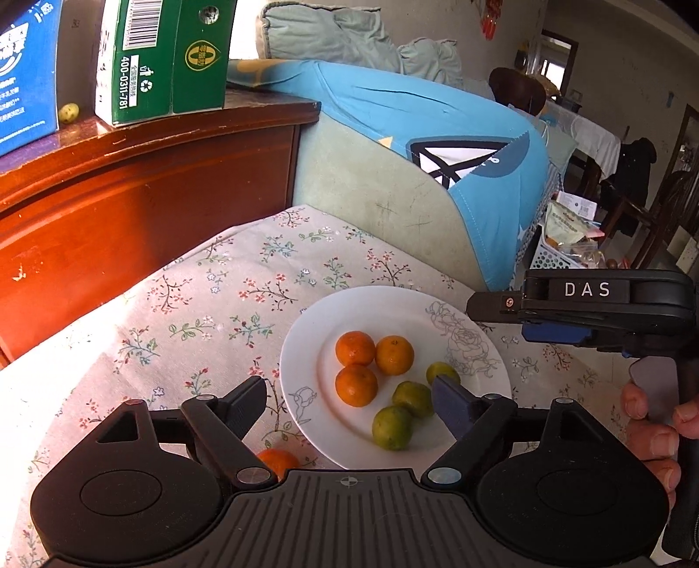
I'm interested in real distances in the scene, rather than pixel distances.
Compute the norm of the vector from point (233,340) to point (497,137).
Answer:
33 cm.
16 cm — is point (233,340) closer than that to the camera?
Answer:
No.
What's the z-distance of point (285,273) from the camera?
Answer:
35 cm.
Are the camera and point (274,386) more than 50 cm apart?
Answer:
No.
